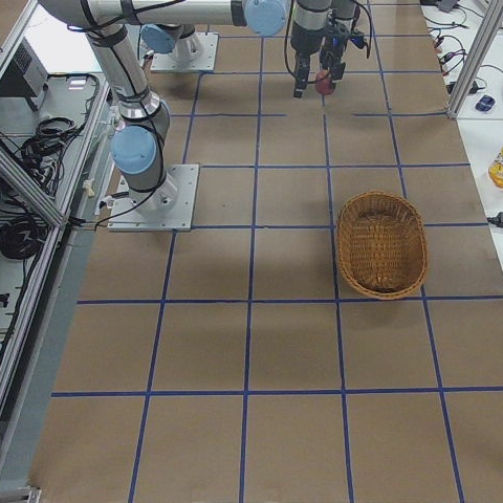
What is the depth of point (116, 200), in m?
1.22
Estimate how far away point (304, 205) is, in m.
1.22
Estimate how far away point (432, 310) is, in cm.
104.2
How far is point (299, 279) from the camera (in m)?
1.09
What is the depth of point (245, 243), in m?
1.15
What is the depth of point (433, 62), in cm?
156.8
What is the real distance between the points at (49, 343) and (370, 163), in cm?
166.9
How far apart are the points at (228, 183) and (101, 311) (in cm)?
53.7
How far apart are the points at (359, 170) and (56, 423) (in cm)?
110.0
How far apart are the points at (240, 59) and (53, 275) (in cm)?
138.1
